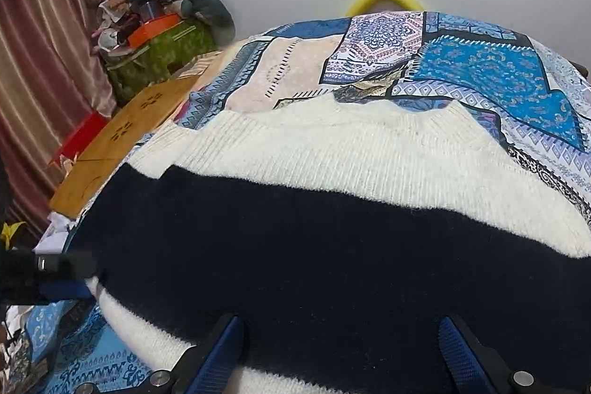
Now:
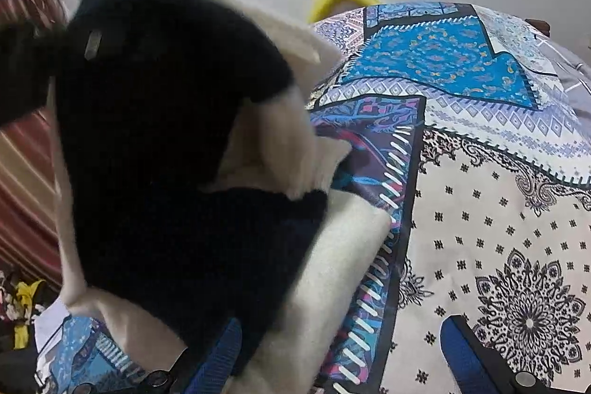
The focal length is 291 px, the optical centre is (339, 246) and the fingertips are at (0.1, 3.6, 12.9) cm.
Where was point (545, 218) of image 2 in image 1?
[589, 250]
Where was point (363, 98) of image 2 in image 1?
[440, 99]
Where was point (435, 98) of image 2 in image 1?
[504, 118]
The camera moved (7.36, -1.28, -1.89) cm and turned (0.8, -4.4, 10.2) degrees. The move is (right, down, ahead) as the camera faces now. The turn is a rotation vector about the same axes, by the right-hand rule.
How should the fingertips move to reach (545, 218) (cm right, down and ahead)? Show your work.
Match in image 1: (589, 250)
Lens distortion: too large to triangulate
Depth ~ 19.1 cm
Right of the camera ~ 16.5 cm
Down from the camera ~ -2.3 cm
Offset = (right, down, depth) - fingertips = (16.5, -2.3, 19.1) - (0.1, 3.6, 12.9) = (16.4, -5.9, 6.2) cm
Between the fingers? no
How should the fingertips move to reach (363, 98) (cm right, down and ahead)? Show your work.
Match in image 1: (440, 99)
Lens distortion: too large to triangulate
Depth ~ 27.9 cm
Right of the camera ~ 2.5 cm
Down from the camera ~ -15.7 cm
Offset = (right, down, depth) - fingertips = (2.5, -15.7, 27.9) - (0.1, 3.6, 12.9) = (2.4, -19.3, 15.0) cm
Between the fingers? no
